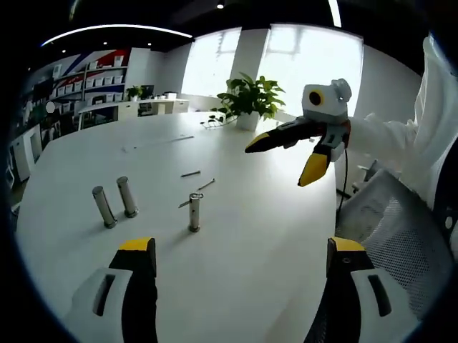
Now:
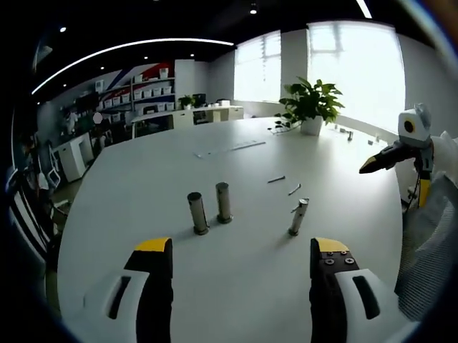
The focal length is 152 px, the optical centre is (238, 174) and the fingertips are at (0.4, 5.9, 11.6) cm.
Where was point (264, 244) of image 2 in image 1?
[164, 238]
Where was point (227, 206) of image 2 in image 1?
[130, 200]
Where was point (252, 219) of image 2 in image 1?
[156, 213]
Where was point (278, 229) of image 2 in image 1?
[179, 224]
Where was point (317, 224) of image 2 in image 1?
[222, 220]
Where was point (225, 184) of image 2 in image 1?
[126, 178]
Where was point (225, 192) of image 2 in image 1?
[124, 186]
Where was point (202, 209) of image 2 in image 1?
[106, 202]
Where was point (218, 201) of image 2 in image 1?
[121, 195]
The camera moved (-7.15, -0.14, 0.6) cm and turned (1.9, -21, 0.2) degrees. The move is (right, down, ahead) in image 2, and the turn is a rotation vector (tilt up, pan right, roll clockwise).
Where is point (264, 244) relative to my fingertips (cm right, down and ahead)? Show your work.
Match in image 1: (164, 238)
Lens distortion: too large to triangulate
Depth: about 20.0 cm
Right of the camera: about 3.7 cm
Down from the camera: about 9.9 cm
Offset = (right, down, depth) - fingertips = (3.7, 9.9, 20.0) - (0.4, 5.9, 11.6) = (3.3, 4.0, 8.4) cm
Would the fingertips close on that exact spot? no
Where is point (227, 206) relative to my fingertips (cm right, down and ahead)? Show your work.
Match in image 1: (130, 200)
Lens distortion: too large to triangulate
Depth: about 22.6 cm
Right of the camera = (x - centre x) * depth / focal length = (227 - 238) * 22.6 / 152 = -1.6 cm
Down from the camera = (y - centre y) * depth / focal length = (206 - 174) * 22.6 / 152 = 4.8 cm
Offset = (right, down, depth) - fingertips = (-1.6, 4.8, 22.6) - (0.4, 5.9, 11.6) = (-2.0, -1.1, 11.0) cm
Would the fingertips close on that exact spot? no
